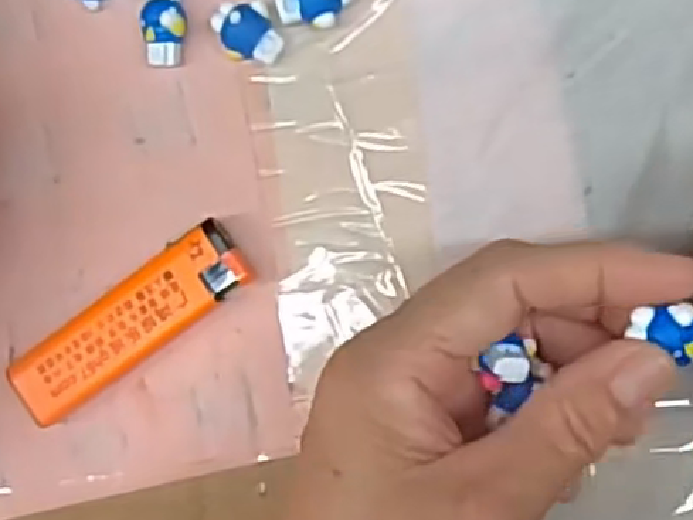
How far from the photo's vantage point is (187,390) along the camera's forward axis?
285 millimetres

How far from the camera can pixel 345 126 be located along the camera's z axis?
283mm

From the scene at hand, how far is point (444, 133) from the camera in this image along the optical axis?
0.914ft

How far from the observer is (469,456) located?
0.214 m

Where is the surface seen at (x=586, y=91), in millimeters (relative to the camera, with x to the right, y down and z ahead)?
(66, -46, 278)

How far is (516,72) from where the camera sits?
0.279 m

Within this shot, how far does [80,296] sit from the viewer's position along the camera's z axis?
0.953 feet

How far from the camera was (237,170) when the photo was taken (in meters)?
0.286

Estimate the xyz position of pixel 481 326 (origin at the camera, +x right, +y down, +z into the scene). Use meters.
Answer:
(0.030, 0.016, 0.223)

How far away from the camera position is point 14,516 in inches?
11.35

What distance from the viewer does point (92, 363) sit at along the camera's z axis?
0.902 feet

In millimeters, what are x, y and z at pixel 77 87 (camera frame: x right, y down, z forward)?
(-85, -53, 292)

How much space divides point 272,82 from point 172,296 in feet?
0.234

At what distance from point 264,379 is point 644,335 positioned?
112mm

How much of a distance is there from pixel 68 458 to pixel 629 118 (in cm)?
19.5

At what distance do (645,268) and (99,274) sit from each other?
0.524 feet

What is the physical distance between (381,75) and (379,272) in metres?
0.057

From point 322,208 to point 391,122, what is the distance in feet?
0.105
